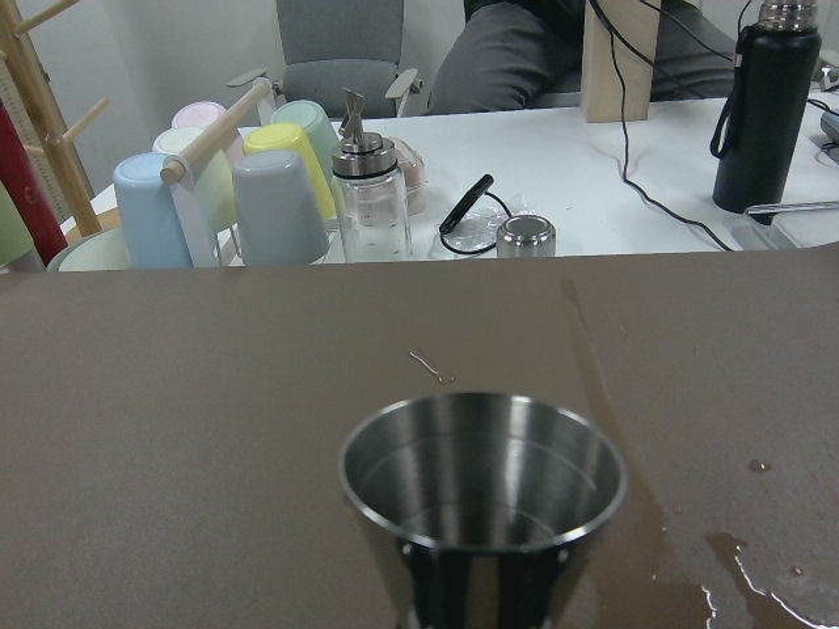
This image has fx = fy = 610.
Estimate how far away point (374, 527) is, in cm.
17.0
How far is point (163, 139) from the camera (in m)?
0.546
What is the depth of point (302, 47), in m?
2.004
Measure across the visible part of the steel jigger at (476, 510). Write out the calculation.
Actual size ≈ 7.2 cm
Edges: (358, 510), (615, 510)
Size in pixels = 615 - 358 = 257 px
